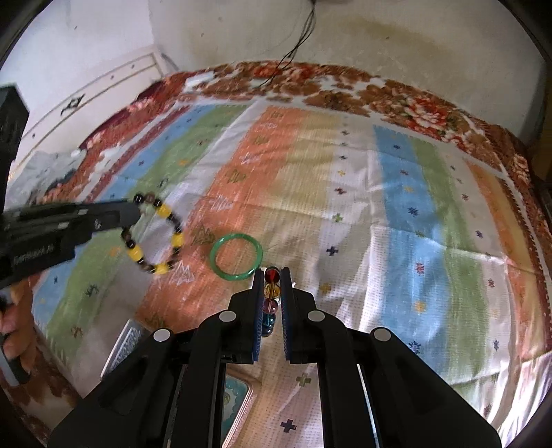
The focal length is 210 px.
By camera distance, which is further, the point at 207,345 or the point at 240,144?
the point at 240,144

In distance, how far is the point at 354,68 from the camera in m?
0.664

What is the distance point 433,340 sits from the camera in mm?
191

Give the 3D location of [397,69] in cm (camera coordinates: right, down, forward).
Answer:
(51.6, -65.8, 59.7)

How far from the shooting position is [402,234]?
288mm

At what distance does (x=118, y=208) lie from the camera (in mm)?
119

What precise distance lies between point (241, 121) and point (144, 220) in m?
0.367

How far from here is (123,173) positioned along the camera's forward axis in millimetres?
418

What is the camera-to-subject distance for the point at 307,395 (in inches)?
6.54

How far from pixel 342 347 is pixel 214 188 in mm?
354

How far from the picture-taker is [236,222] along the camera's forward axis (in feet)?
1.060

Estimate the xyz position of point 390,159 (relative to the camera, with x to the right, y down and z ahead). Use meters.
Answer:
(0.264, -0.153, 0.419)

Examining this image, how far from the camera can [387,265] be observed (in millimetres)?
262

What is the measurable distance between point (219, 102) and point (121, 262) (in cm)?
60.8

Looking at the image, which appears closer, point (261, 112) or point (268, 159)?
point (268, 159)

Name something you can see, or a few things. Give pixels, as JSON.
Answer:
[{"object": "yellow-and-brown bead bracelet", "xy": [155, 234]}, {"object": "green bangle", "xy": [236, 256]}]

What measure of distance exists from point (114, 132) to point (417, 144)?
1032 millimetres

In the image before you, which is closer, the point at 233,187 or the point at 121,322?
the point at 121,322
